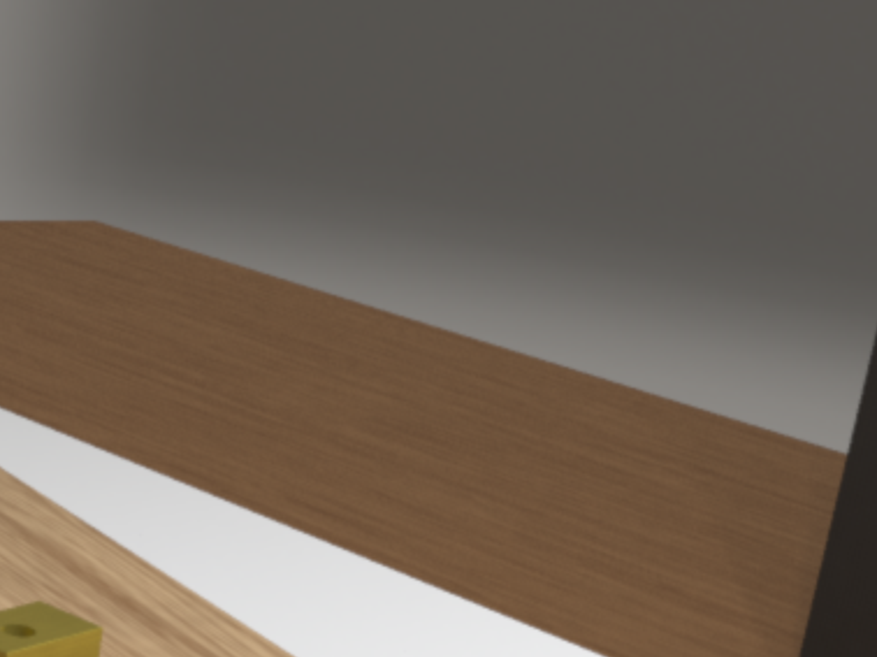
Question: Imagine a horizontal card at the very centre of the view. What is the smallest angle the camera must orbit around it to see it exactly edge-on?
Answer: 10°.

